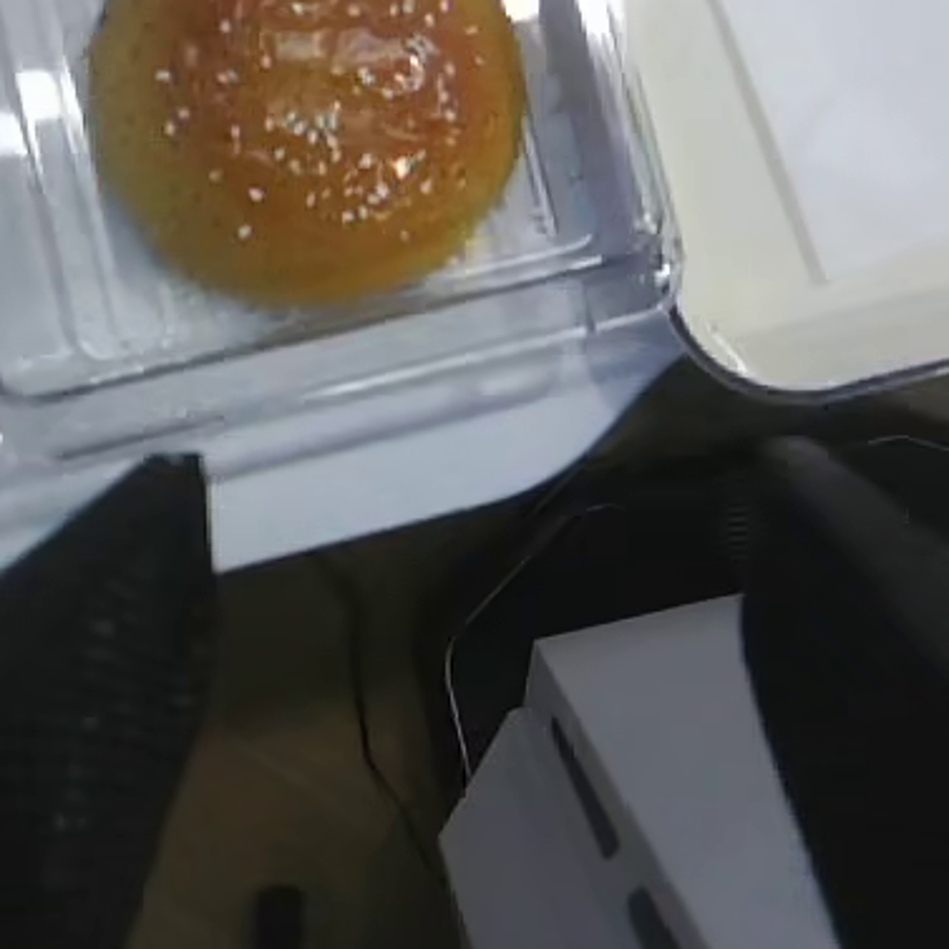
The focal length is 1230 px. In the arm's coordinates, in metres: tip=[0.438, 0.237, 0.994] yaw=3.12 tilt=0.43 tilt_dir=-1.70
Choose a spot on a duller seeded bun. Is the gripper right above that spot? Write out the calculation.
Duller seeded bun: at (305, 94)
Where the gripper would land: (433, 455)
Error right in the picture ≈ -0.024 m
Error up in the picture ≈ 0.070 m
Picture right, in the arm's axes = (cos(yaw), sin(yaw)) = (cos(3.12), sin(3.12)) = (-1.000, 0.022)
Picture up, in the arm's axes = (-sin(yaw), cos(yaw)) = (-0.022, -1.000)
Move = error right × picture right + error up × picture up = -0.024 × (-1.000, 0.022) + 0.070 × (-0.022, -1.000) = (0.022, -0.071) m
Target = tip + move = (0.438, 0.237) + (0.022, -0.071) = (0.460, 0.166) m
Distance to move = √(0.022² + (-0.071)²) = 0.074 m
Lined up (within 0.02 m)? 0.074 ≥ 0.02, so no
